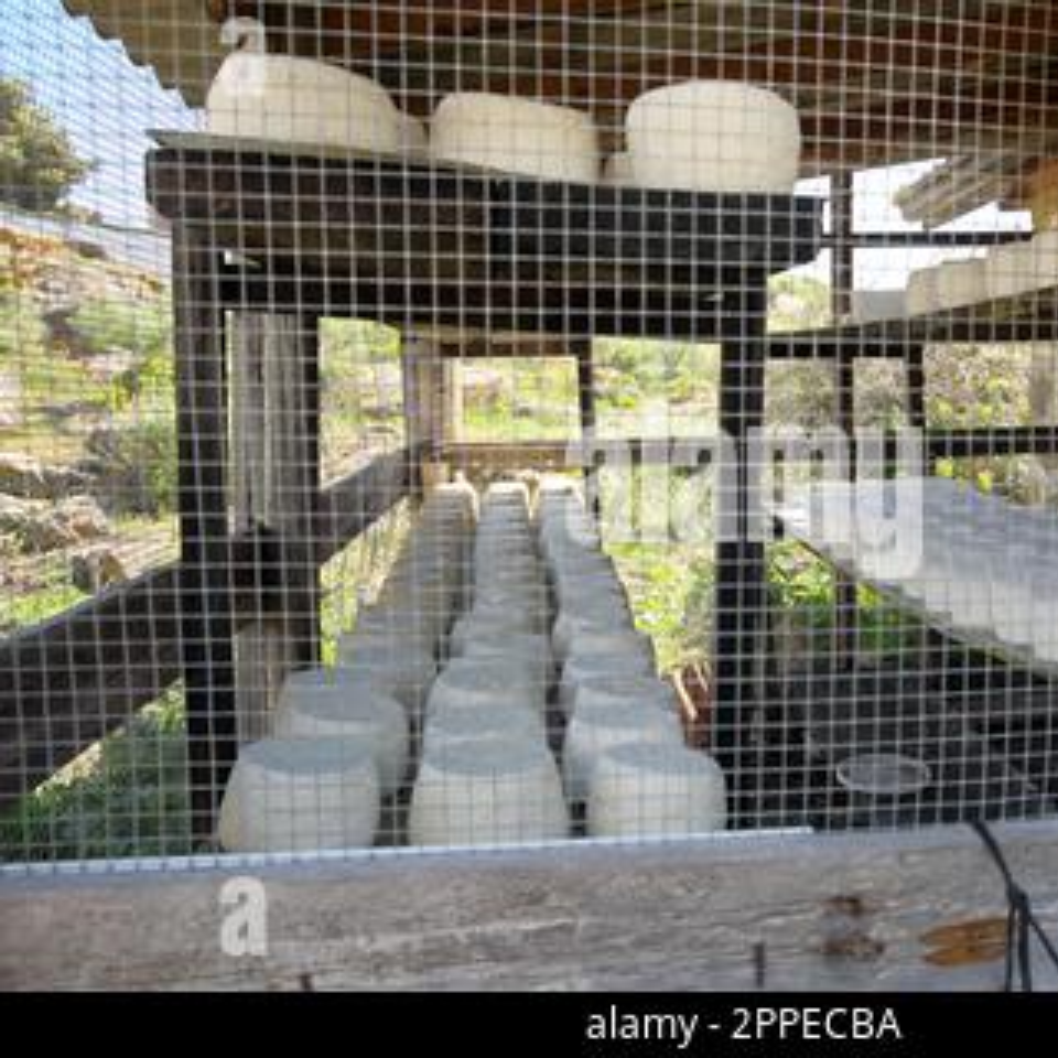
Before I go further, how long is the wooden post near x=206, y=524 (m)? 0.7 m
So how far away from us is the wooden post near x=206, y=524 in this picture (m)? 2.0 m
